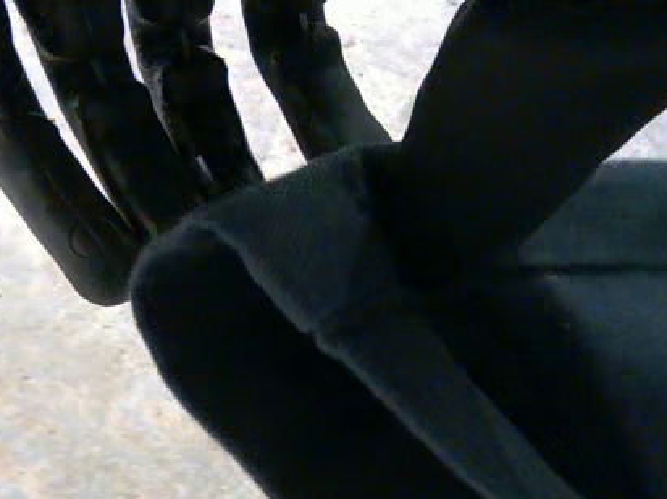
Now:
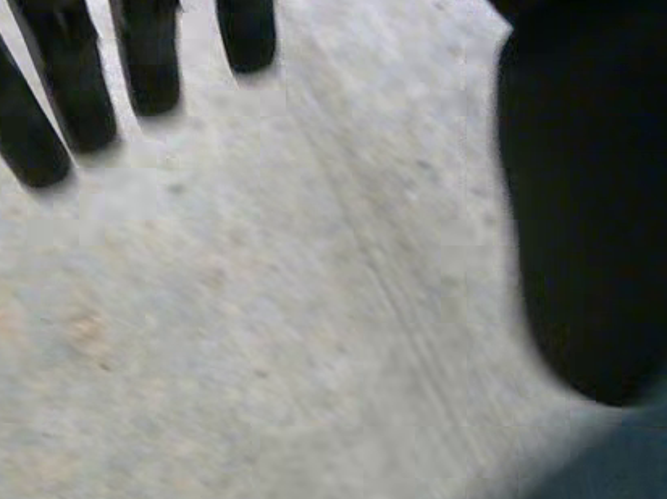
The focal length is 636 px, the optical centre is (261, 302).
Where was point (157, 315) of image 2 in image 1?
[184, 485]
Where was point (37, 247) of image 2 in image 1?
[78, 456]
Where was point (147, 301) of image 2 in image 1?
[174, 475]
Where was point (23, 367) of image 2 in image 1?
out of view
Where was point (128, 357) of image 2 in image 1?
out of view
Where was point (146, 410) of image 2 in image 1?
out of view
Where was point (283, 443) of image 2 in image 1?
out of view
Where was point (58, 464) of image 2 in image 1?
out of view
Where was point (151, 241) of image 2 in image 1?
[164, 426]
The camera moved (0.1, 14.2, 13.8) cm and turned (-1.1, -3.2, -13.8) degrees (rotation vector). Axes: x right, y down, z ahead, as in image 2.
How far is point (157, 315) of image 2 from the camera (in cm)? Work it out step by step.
In image 1: (184, 485)
Lens distortion: small
With the camera's turn undone = (184, 485) rotated by (1.1, 3.2, 13.8) degrees = (180, 452)
Parallax in y = 452 - 315 = 137 px
Pixels from centre = 452 - 302 = 150 px
Depth = (focal length · move down - pixels from centre · move ahead) / parallax = (636 · 14.2 - 150 · 13.8) / 137 = (9031.2 - 2070) / 137 = 6961.2 / 137 = 50.8 cm
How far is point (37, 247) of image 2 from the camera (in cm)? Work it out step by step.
In image 1: (78, 456)
Lens distortion: small
With the camera's turn undone = (78, 456) rotated by (1.1, 3.2, 13.8) degrees = (87, 398)
Parallax in y = 398 - 247 = 151 px
Pixels from centre = 398 - 302 = 96 px
Depth = (focal length · move down - pixels from centre · move ahead) / parallax = (636 · 14.2 - 96 · 13.8) / 151 = (9031.2 - 1324.8) / 151 = 7706.4 / 151 = 51.0 cm
